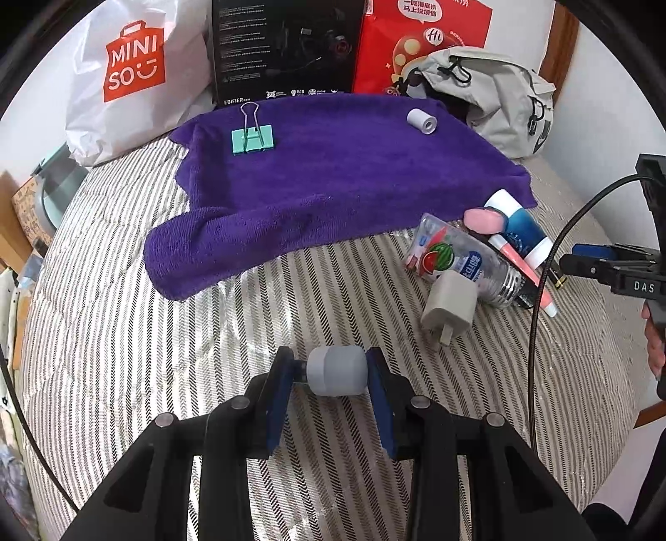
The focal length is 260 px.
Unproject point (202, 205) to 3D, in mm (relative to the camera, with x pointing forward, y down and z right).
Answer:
(137, -51, -78)

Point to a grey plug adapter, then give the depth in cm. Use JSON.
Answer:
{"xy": [450, 307], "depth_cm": 12.6}

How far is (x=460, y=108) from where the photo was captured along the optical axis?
301 mm

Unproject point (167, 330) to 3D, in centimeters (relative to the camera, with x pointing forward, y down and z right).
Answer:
(13.2, 2.6, -9.9)

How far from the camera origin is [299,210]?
141 mm

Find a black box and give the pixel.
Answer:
[287,50]

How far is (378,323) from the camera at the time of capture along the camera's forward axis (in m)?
0.145

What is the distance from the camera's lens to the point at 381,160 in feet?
0.755

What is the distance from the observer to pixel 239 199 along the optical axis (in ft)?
0.601

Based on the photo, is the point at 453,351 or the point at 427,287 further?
the point at 427,287

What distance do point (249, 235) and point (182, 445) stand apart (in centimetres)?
10.8

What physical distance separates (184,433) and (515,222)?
0.840 ft

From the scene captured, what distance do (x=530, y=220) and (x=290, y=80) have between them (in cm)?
35.9

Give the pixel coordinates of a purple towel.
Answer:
[333, 187]

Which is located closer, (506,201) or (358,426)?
(358,426)

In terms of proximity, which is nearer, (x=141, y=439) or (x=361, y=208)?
(x=141, y=439)

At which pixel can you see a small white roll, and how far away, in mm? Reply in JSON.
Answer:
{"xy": [421, 121], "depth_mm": 267}

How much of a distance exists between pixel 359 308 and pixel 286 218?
0.067 m

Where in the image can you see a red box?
(421, 37)

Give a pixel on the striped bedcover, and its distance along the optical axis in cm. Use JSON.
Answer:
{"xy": [124, 333], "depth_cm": 12.6}

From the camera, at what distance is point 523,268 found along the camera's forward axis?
0.166m

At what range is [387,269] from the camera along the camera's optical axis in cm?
16.6

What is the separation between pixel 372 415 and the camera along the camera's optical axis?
11.8 cm
